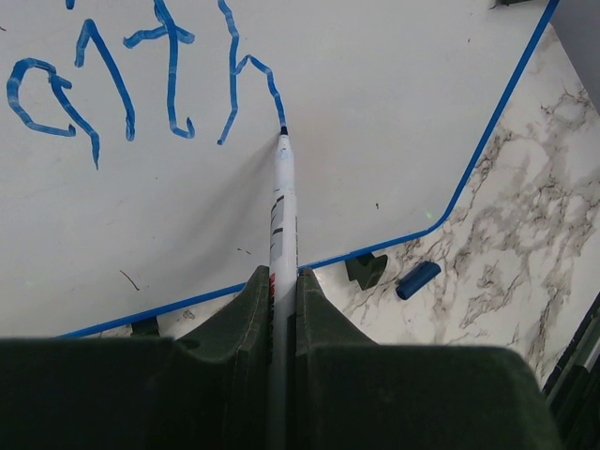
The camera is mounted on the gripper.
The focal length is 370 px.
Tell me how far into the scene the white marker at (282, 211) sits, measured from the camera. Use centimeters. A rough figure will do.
13 centimeters
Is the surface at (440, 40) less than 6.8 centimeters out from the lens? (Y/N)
N
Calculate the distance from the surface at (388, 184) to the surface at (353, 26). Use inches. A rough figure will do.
4 inches
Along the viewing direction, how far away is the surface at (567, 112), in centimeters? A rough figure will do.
41 centimeters
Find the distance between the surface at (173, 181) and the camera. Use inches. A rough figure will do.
6 inches
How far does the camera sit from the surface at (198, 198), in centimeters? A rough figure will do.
16 centimeters
